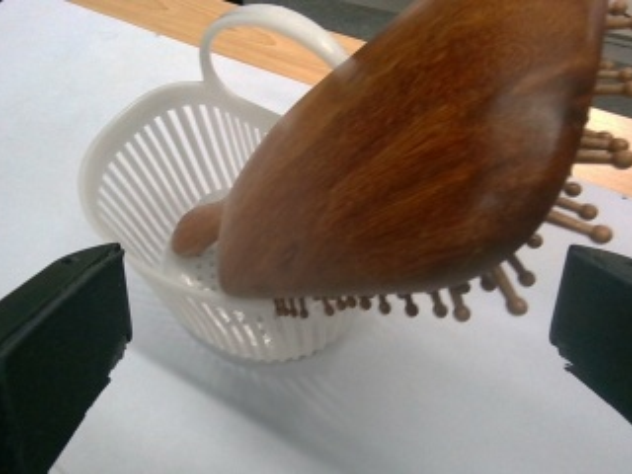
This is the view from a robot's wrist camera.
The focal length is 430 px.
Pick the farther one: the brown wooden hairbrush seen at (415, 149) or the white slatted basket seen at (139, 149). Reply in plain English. Between the brown wooden hairbrush seen at (415, 149) and the white slatted basket seen at (139, 149), the object deeper in the scene is the white slatted basket.
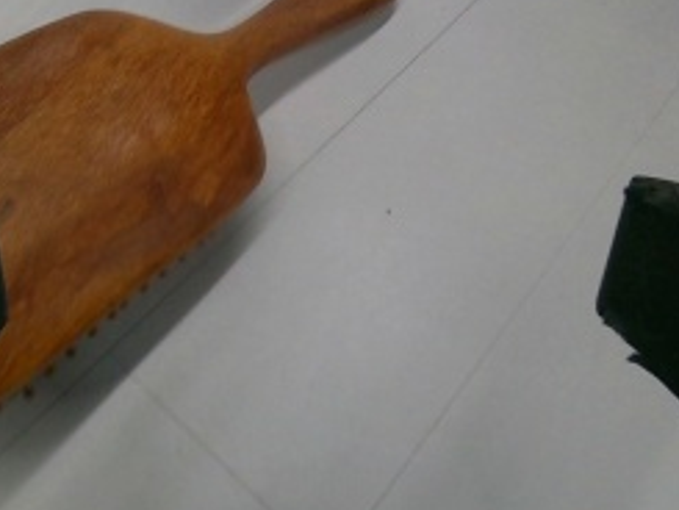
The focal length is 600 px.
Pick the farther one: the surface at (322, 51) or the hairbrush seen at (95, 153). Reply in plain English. Between the surface at (322, 51) and the hairbrush seen at (95, 153), the object deeper in the scene is the surface at (322, 51).
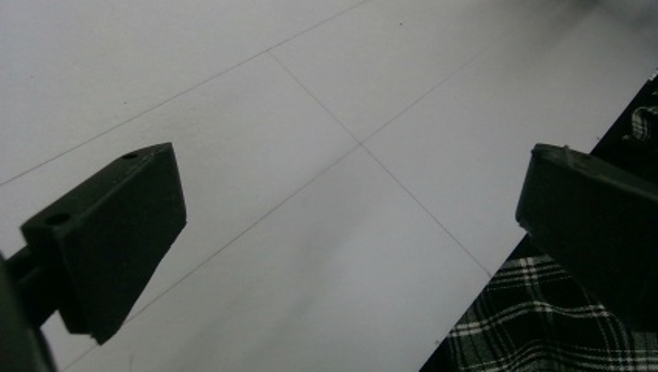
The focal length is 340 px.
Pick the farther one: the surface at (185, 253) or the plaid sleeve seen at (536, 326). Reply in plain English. Between the surface at (185, 253) and the plaid sleeve seen at (536, 326), the object deeper in the scene is the plaid sleeve seen at (536, 326).
